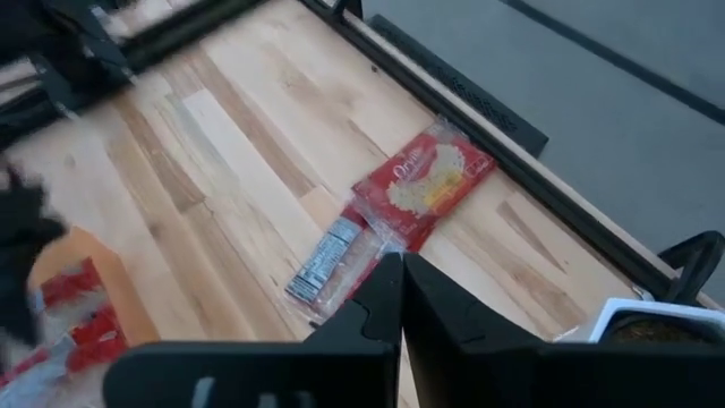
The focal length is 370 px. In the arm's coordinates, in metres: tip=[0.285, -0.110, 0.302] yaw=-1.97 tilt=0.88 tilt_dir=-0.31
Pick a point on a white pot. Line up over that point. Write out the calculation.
White pot: pixel (647, 323)
Where the gripper would land: (407, 369)
Gap right in the picture ≈ 0.186 m
Gap up in the picture ≈ 0.022 m
Picture right, in the arm's axes = (cos(yaw), sin(yaw)) = (cos(-1.97), sin(-1.97)) = (-0.389, -0.921)
Picture up, in the arm's axes = (-sin(yaw), cos(yaw)) = (0.921, -0.389)
Move = gap right × picture right + gap up × picture up = 0.186 × (-0.389, -0.921) + 0.022 × (0.921, -0.389) = (-0.052, -0.180) m
Target = tip + move = (0.285, -0.110) + (-0.052, -0.180) = (0.233, -0.290) m
Distance to move = √((-0.052)² + (-0.180)²) = 0.187 m
Lined up before moving (within 0.02 m)? 0.187 ≥ 0.02, so no
